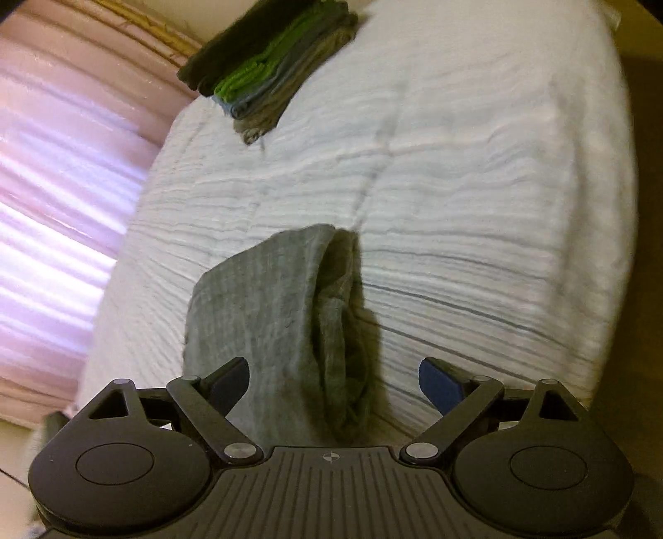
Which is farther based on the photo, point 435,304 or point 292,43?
point 292,43

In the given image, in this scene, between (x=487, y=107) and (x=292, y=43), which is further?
(x=292, y=43)

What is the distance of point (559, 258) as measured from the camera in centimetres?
11.6

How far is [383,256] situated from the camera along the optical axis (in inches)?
7.72

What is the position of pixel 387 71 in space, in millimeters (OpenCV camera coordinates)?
(67, -217, 264)

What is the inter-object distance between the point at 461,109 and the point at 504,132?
0.05 metres

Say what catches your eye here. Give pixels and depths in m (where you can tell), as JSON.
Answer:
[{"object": "bed", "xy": [477, 187], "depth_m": 0.163}, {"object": "folded grey garment", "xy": [274, 328]}]

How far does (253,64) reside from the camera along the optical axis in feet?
1.26

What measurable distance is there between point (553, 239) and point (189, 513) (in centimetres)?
16.8

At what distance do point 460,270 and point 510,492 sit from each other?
0.13 m

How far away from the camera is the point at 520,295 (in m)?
0.12

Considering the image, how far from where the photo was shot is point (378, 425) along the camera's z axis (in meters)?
0.16

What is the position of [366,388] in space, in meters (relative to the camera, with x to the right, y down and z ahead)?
(0.025, 0.063, 0.167)

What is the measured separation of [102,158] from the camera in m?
1.29

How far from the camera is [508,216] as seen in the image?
0.466 ft

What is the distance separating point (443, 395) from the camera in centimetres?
9.9

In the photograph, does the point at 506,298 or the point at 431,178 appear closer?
the point at 506,298

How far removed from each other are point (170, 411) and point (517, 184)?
0.622ft
